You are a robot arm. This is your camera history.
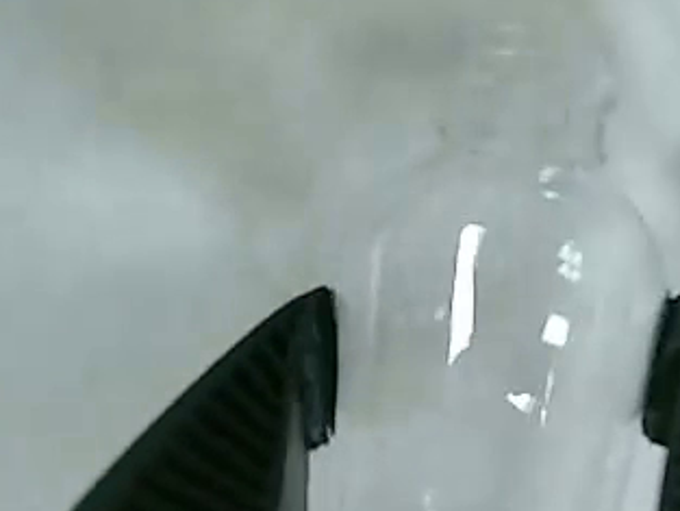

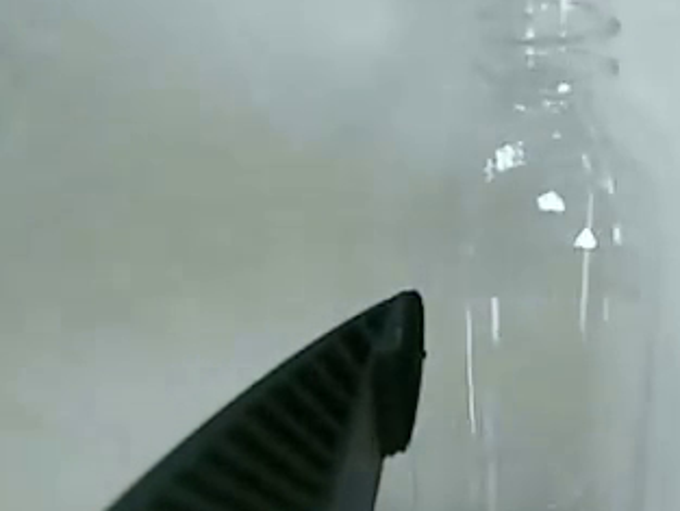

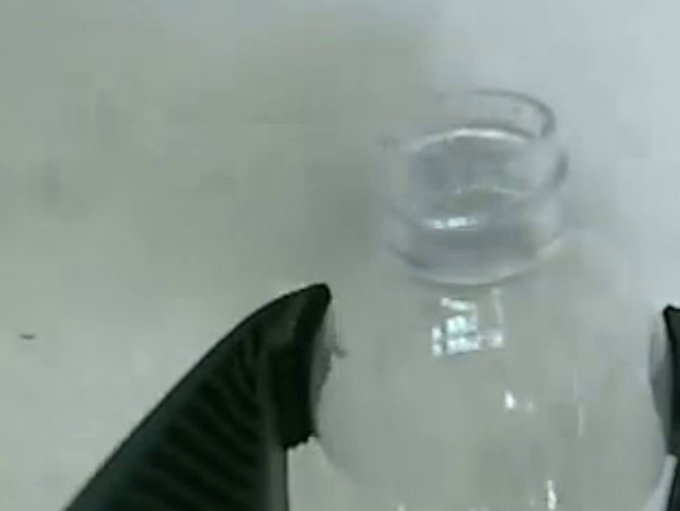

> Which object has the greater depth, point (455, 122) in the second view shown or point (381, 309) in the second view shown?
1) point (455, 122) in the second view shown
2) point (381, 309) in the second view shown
1) point (455, 122) in the second view shown
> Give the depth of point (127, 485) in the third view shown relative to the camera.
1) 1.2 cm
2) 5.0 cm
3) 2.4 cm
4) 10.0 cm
4) 10.0 cm
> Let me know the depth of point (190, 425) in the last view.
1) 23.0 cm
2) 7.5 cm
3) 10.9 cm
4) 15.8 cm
3) 10.9 cm
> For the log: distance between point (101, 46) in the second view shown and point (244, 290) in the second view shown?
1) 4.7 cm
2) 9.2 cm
1) 4.7 cm
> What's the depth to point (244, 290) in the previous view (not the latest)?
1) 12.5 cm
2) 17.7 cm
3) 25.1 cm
2) 17.7 cm
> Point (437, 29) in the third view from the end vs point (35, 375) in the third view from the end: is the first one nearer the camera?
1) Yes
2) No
1) Yes
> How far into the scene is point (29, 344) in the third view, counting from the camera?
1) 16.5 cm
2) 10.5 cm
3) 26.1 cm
1) 16.5 cm
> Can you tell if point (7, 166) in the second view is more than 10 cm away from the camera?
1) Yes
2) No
1) Yes
